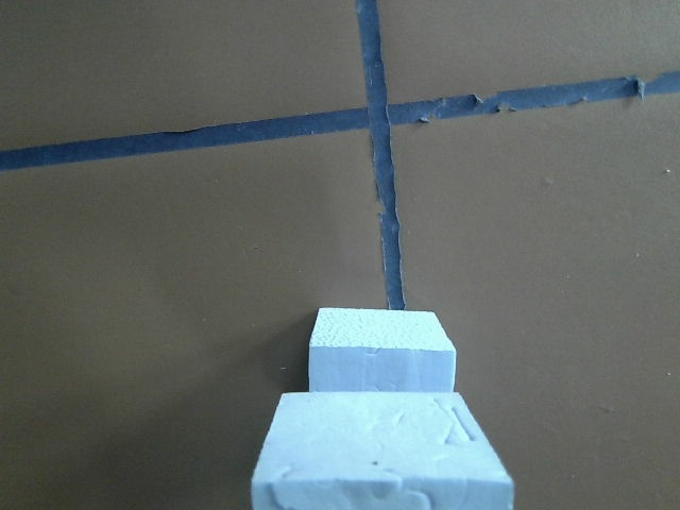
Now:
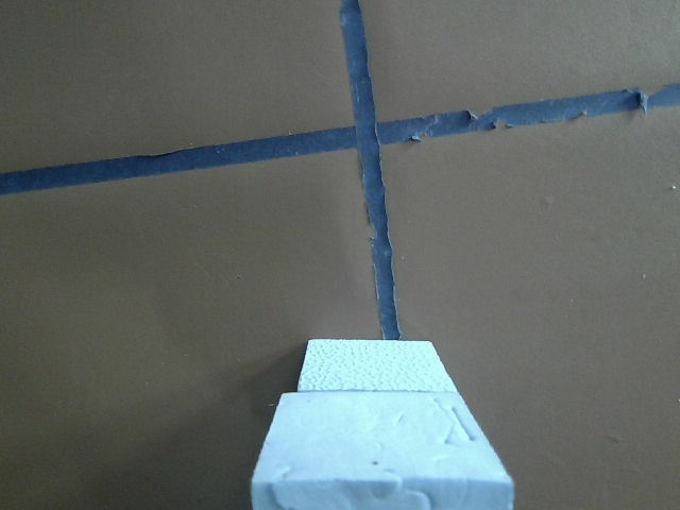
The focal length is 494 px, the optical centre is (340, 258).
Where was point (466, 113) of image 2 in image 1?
[473, 96]
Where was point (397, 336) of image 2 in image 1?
[402, 306]
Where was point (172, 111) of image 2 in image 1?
[197, 90]
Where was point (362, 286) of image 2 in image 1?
[371, 258]
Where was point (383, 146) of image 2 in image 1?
[393, 126]
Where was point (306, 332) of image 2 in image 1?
[317, 300]
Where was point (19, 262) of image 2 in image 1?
[53, 230]
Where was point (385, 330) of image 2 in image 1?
[390, 301]
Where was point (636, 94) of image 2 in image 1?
[634, 81]
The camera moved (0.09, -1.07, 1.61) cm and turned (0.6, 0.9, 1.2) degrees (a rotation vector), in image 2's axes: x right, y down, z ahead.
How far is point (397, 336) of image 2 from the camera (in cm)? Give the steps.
Same point in image 1: (402, 306)
Lens distortion: small
Corrected for the turn = (402, 306) rotated by (-0.6, -0.9, -1.2) degrees = (395, 310)
Disparity in y = 310 - 336 = -26 px
Pixels from centre = 310 - 258 = 52 px
Depth = (focal length * move down - pixels from centre * move ahead) / disparity = (494 * (-1.07) - 52 * 1.61) / (-26) = (-528.58 - 83.72) / (-26) = -612.3 / (-26) = 23.5 cm
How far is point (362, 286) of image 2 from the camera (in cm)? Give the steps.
Same point in image 1: (371, 258)
Lens distortion: small
Corrected for the turn = (371, 258) rotated by (-0.6, -0.9, -1.2) degrees = (363, 263)
Disparity in y = 263 - 286 = -23 px
Pixels from centre = 263 - 258 = 5 px
Depth = (focal length * move down - pixels from centre * move ahead) / disparity = (494 * (-1.07) - 5 * 1.61) / (-23) = (-528.58 - 8.05) / (-23) = -536.63 / (-23) = 23.3 cm
